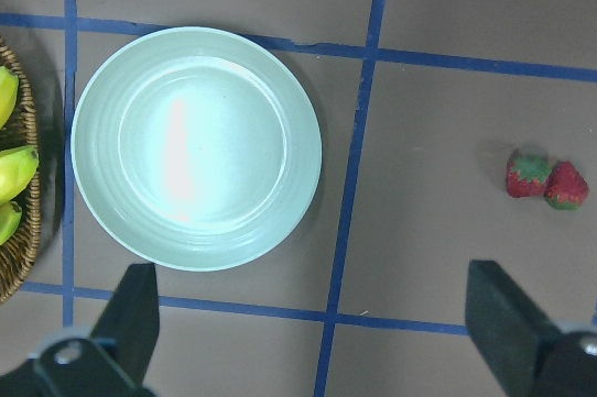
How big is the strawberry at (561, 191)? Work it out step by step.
Physical size: about 3.3 cm
Edges: (550, 203), (579, 173)
Size in the image = sqrt((579 - 550)^2 + (203 - 173)^2) = 42 px
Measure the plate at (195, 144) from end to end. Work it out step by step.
Physical size: about 19.6 cm
Edges: (71, 148), (321, 148)
Size in the image = 321 - 71 = 250 px
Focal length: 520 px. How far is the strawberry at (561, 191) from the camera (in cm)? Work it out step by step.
Distance = focal length * physical size / size in the image = 520 * 3.3 / 42 = 40.9 cm
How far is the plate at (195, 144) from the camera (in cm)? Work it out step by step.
Distance = focal length * physical size / size in the image = 520 * 19.6 / 250 = 40.8 cm
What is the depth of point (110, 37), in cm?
40.9
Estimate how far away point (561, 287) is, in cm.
45.8
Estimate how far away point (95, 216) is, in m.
0.416
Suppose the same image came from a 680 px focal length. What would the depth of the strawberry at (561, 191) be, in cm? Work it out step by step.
Distance = focal length * physical size / size in the image = 680 * 3.3 / 42 = 53.4 cm
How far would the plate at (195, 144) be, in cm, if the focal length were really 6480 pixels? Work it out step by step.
Distance = focal length * physical size / size in the image = 6480 * 19.6 / 250 = 508.0 cm
